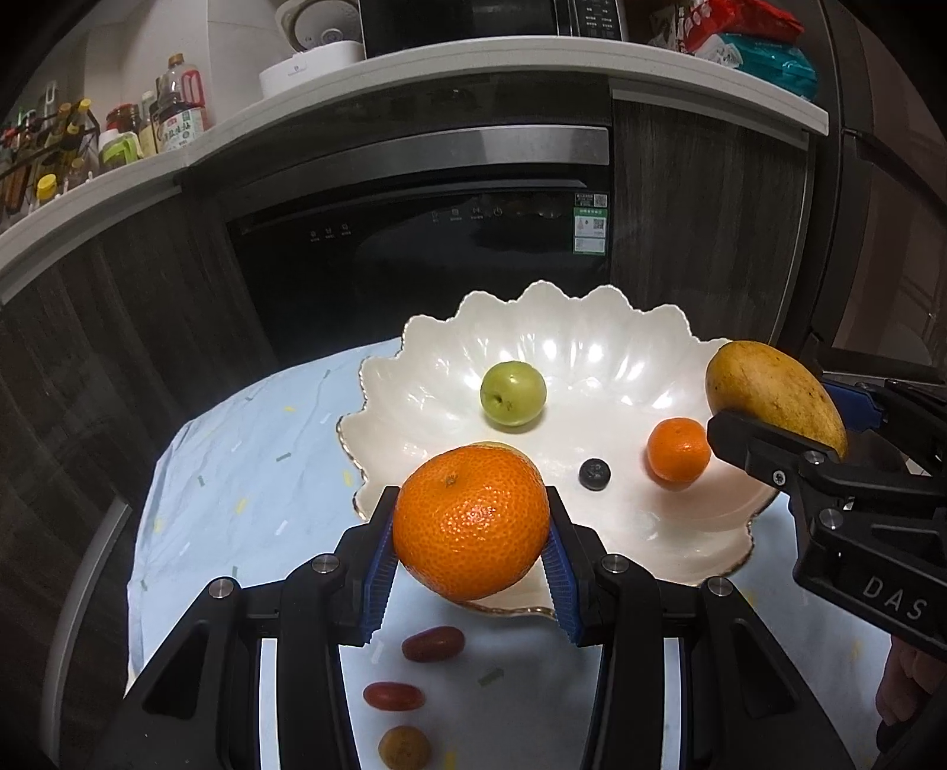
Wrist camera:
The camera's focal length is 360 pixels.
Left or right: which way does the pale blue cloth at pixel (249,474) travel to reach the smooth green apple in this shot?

right

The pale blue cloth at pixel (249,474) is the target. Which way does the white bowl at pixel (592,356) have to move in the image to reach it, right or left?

left

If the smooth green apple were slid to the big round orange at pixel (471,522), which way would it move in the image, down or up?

down

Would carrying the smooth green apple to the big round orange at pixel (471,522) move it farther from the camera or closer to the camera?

closer

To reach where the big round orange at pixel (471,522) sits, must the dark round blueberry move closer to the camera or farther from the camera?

closer

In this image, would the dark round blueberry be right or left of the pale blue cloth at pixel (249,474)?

right

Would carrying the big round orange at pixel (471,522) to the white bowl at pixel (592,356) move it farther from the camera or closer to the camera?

farther

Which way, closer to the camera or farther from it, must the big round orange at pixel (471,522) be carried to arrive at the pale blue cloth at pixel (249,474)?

farther

